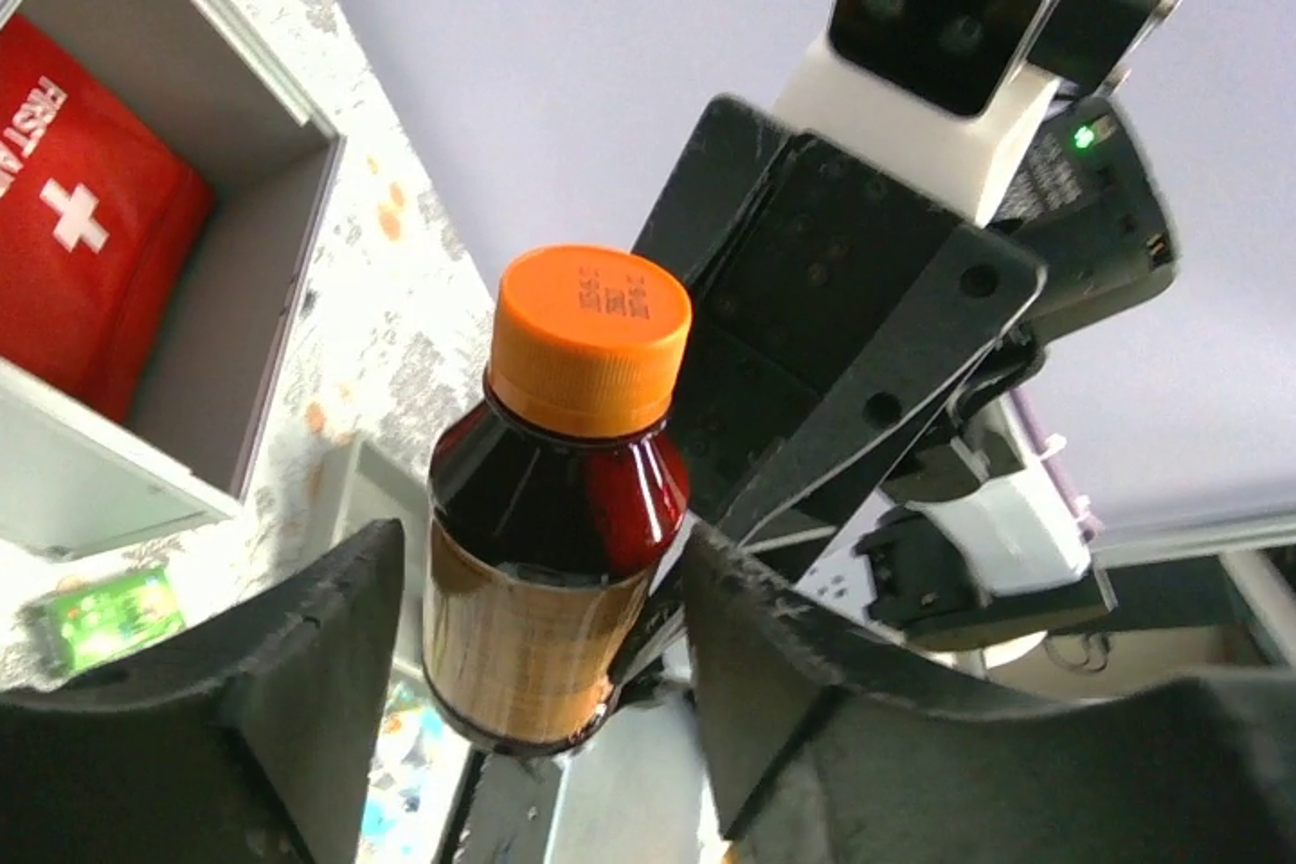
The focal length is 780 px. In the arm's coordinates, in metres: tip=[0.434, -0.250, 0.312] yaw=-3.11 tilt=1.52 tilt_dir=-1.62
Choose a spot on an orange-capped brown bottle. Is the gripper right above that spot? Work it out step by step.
Orange-capped brown bottle: at (557, 472)
Going straight down, the gripper lands at: (536, 537)
Offset right in the picture ≈ -0.030 m, ignoring height (the point only appears right of the landing spot because of the viewpoint)
Offset up in the picture ≈ -0.008 m, ignoring height (the point only appears above the landing spot because of the viewpoint)
Picture right, in the arm's axes = (cos(yaw), sin(yaw)) = (cos(-3.11), sin(-3.11)) = (-1.000, -0.032)
Picture up, in the arm's axes = (-sin(yaw), cos(yaw)) = (0.032, -1.000)
Move = offset right × picture right + offset up × picture up = -0.030 × (-1.000, -0.032) + (-0.008) × (0.032, -1.000) = (0.030, 0.009) m
New position = tip + move = (0.434, -0.250) + (0.030, 0.009) = (0.464, -0.241) m
Distance to move = √(0.030² + 0.009²) = 0.031 m
Lined up (within 0.02 m)? 0.031 ≥ 0.02, so no
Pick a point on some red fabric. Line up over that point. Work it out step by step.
Red fabric: at (31, 148)
Going straight down, the gripper lands at: (536, 537)
Offset right in the picture ≈ -0.044 m
Offset up in the picture ≈ 0.244 m
Picture right, in the arm's axes = (cos(yaw), sin(yaw)) = (cos(-3.11), sin(-3.11)) = (-1.000, -0.032)
Picture up, in the arm's axes = (-sin(yaw), cos(yaw)) = (0.032, -1.000)
Move = offset right × picture right + offset up × picture up = -0.044 × (-1.000, -0.032) + 0.244 × (0.032, -1.000) = (0.052, -0.243) m
New position = tip + move = (0.434, -0.250) + (0.052, -0.243) = (0.486, -0.493) m
Distance to move = √(0.052² + (-0.243)²) = 0.249 m
Lined up before the move (within 0.02 m)? 0.249 ≥ 0.02, so no
